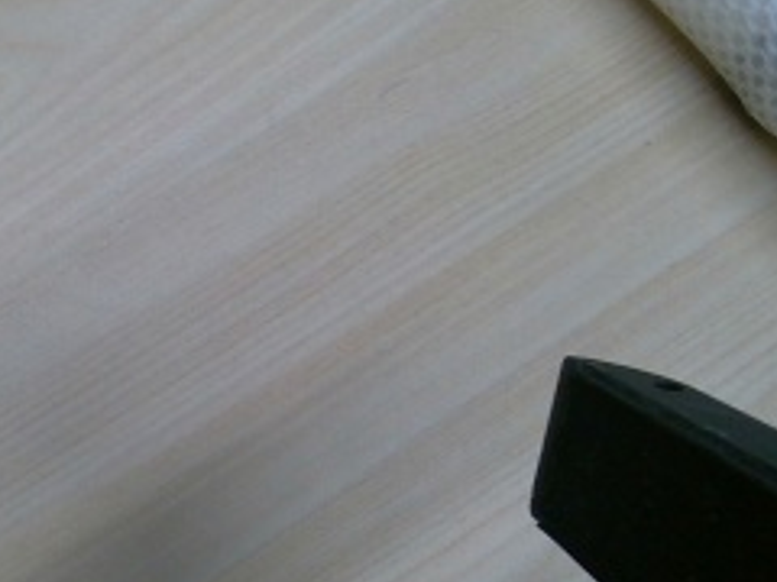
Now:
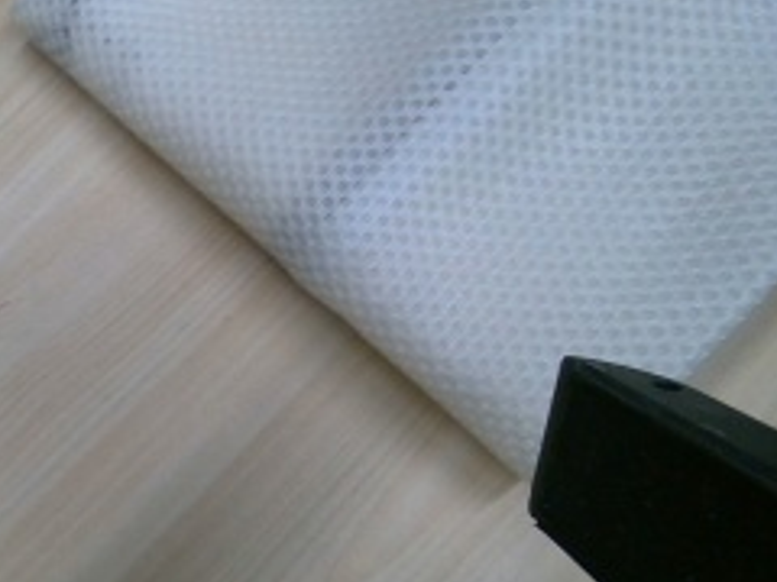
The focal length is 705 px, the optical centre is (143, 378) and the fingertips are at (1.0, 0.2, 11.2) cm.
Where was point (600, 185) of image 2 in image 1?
out of view
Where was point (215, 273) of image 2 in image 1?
[641, 92]
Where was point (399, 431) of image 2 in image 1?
out of view
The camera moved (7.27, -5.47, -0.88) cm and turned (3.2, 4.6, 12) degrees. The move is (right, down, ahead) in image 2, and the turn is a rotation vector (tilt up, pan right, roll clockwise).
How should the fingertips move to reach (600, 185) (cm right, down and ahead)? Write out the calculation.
In image 1: out of view, so can't triangulate
Estimated depth ≈ 19.0 cm
Right of the camera ≈ 12.5 cm
Down from the camera ≈ -5.3 cm
From the fingertips = (right, down, depth) - fingertips = (12.5, -5.3, 19.0) - (1.0, 0.2, 11.2) = (11.5, -5.5, 7.8) cm
If I closed now, would that point be between the fingertips? no
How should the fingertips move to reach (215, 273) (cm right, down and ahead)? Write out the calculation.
In image 1: (641, 92)
Lens distortion: small
Without the rotation = (641, 92) rotated by (-3.2, -4.6, -12) degrees = (491, 65)
Shift in x = 491 - 215 = 276 px
Pixels from centre = 491 - 143 = 348 px
Depth = (focal length × move right - pixels from centre × move ahead) / shift = (705 × 7.27 - 348 × (-0.88)) / 276 = (5125.35 - (-306.24)) / 276 = 5431.59 / 276 = 19.7 cm
Right of the camera = (x - centre x) × depth / focal length = (215 - 143) × 19.7 / 705 = 2.0 cm
Down from the camera = (y - centre y) × depth / focal length = (273 - 378) × 19.7 / 705 = -2.9 cm
From the fingertips = (right, down, depth) - fingertips = (2.0, -2.9, 19.7) - (1.0, 0.2, 11.2) = (1.0, -3.1, 8.5) cm
If I closed now, would that point be between the fingertips? no
